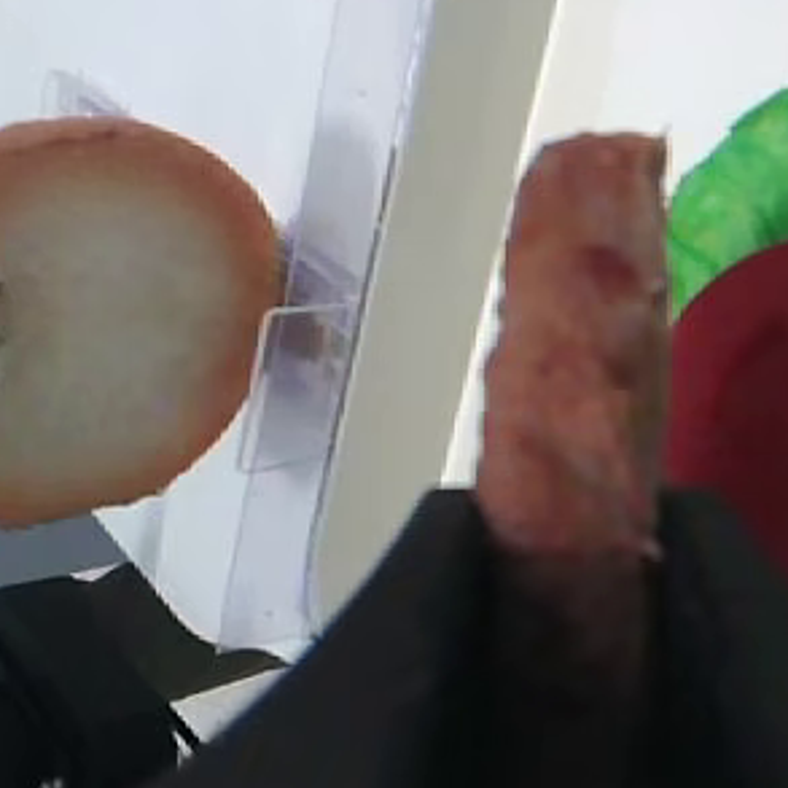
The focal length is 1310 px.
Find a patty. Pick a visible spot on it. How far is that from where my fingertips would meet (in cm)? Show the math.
Where the fingertips would meet: at (567, 574), depth ≈ 12.2 cm
Patty: at (571, 348), depth ≈ 10.3 cm
Forward = object depth - fingertip depth = 10.3 - 12.2 = -1.9 cm
Right of the fingertips ≈ 0.0 cm
Down from the fingertips ≈ -2.2 cm
Total distance = sqrt(forward^2 + right^2 + down^2) = sqrt((-1.9)^2 + 0.0^2 + (-2.2)^2) = 2.9 cm
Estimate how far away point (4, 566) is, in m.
1.087
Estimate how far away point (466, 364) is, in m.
0.282
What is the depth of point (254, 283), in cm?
31.4
